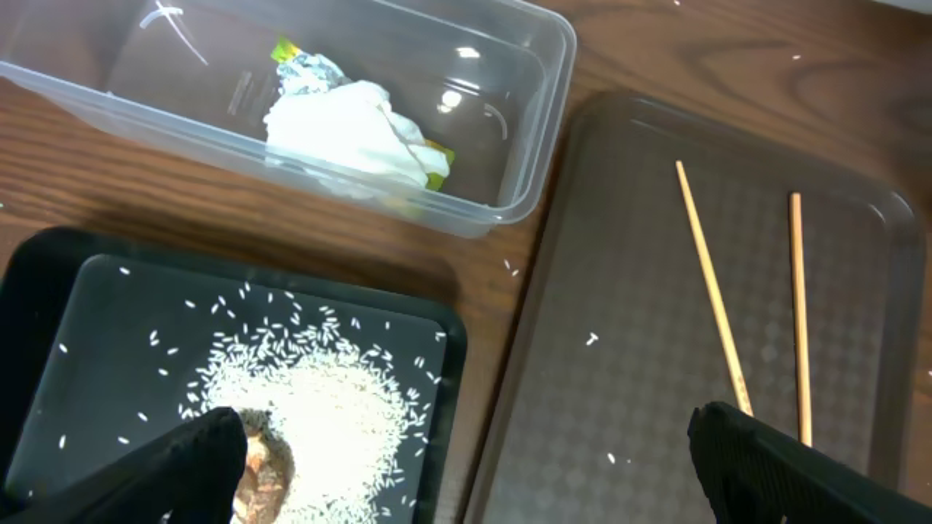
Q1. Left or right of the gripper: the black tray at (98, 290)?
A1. From the hand's current position, the black tray at (98, 290) is to the left.

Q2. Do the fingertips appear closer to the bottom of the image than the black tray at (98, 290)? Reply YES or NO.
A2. YES.

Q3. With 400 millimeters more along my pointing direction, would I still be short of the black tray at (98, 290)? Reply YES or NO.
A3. NO

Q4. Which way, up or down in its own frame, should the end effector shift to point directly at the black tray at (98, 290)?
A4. For pointing at the black tray at (98, 290), the required vertical shift in the tool frame is down.

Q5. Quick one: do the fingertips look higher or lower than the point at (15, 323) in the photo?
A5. In the photo, the fingertips appear lower than the point at (15, 323).

